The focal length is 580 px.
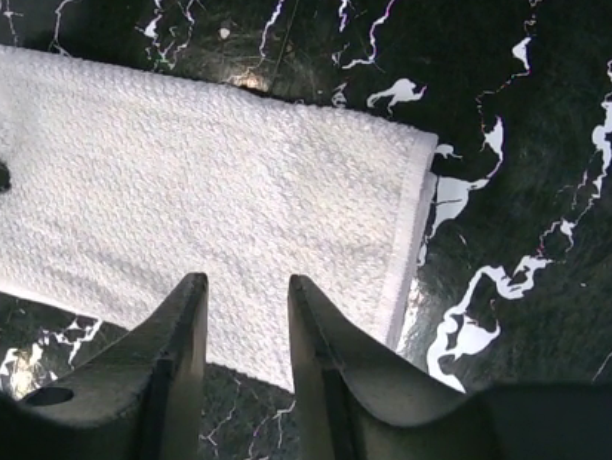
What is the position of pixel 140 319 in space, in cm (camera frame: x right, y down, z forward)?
(-8.1, 4.4, 27.9)

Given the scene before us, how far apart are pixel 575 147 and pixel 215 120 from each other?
14.4cm

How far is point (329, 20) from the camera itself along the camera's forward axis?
24.3cm

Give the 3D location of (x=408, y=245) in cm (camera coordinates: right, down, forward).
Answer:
(3.9, 0.6, 23.2)

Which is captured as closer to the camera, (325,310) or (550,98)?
(325,310)

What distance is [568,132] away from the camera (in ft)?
0.760

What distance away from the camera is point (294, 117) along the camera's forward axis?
235 mm

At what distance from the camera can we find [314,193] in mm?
242

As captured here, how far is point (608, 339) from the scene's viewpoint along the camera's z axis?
245 millimetres

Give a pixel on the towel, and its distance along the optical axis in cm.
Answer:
(188,201), 26.0 cm

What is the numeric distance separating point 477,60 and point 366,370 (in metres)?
0.179

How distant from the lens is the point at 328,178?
0.238 m

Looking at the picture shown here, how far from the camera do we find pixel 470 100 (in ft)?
0.778

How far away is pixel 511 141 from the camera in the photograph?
237 mm

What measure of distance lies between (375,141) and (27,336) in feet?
0.748

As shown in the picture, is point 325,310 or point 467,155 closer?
point 325,310
